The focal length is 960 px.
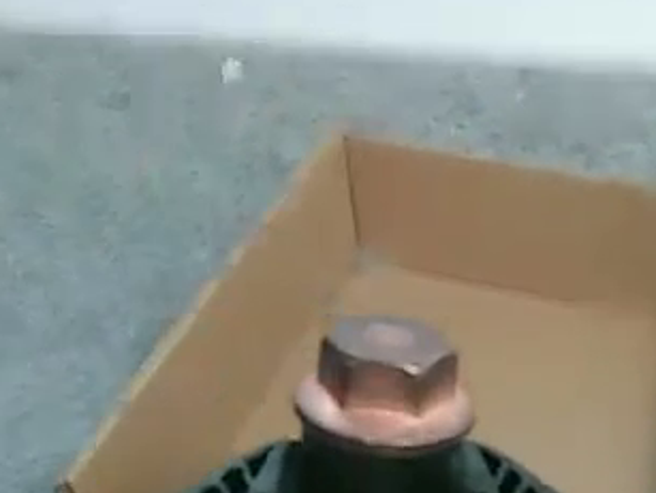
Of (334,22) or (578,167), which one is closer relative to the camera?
(578,167)

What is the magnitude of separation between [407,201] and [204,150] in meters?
0.129

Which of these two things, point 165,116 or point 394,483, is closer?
point 394,483

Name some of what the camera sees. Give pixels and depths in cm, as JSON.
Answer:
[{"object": "bolt", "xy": [385, 376], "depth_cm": 10.6}]

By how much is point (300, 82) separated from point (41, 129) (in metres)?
0.119

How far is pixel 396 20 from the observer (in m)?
0.475

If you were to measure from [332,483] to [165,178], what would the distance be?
304 millimetres

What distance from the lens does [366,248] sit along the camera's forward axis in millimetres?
338

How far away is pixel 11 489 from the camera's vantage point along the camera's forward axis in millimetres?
274

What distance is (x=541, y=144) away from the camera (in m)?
0.408

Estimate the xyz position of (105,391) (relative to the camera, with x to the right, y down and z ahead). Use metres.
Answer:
(-0.068, 0.045, 0.302)

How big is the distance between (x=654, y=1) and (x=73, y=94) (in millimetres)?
274

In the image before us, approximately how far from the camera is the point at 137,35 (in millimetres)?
509

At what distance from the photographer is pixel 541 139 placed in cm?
41.0

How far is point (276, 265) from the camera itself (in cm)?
28.3

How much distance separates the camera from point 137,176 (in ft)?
1.322

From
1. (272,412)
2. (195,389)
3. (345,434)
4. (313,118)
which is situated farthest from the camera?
(313,118)

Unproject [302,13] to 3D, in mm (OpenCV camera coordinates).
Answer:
(-12, -115, 484)
